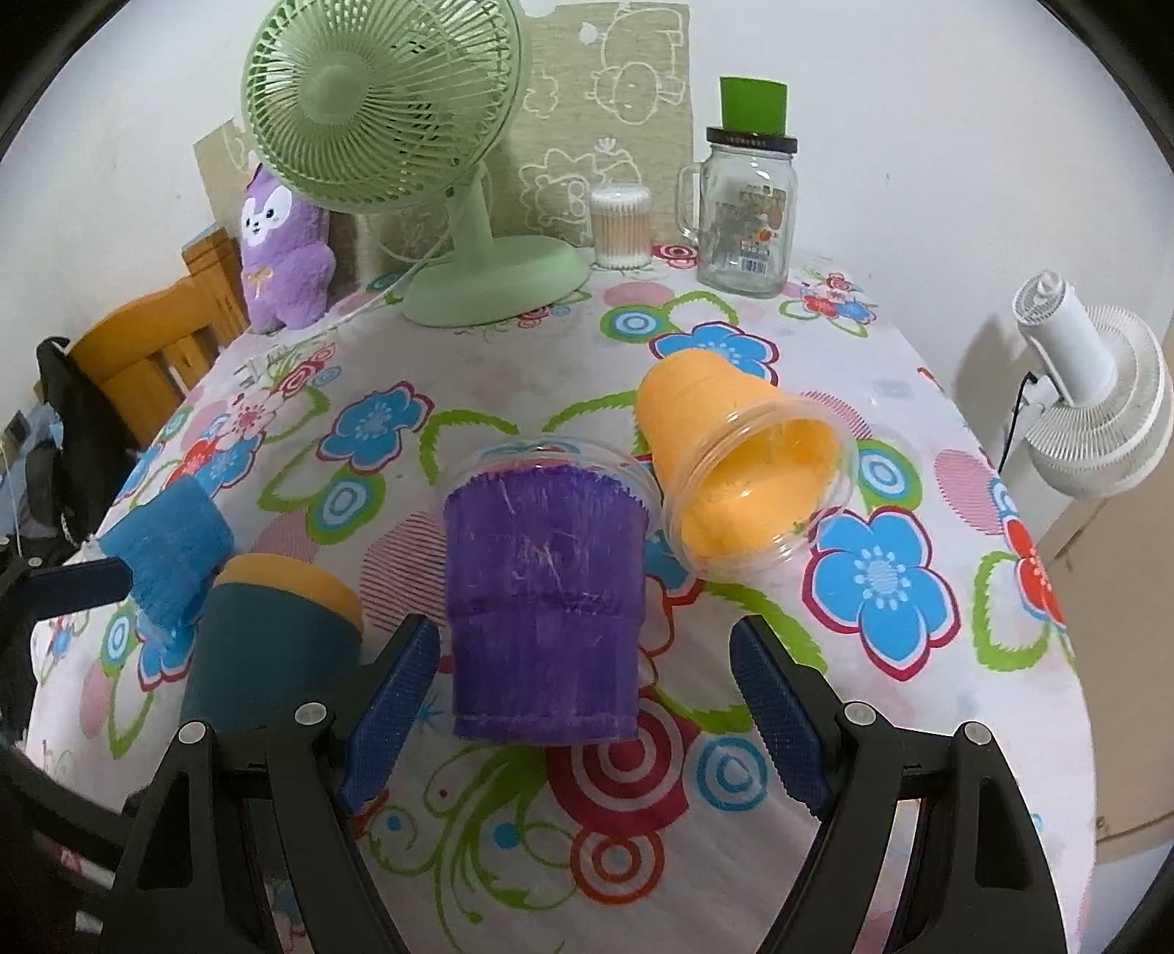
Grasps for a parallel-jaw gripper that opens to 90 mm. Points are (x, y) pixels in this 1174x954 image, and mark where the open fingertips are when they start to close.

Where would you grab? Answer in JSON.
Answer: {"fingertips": [[411, 581], [698, 569]]}

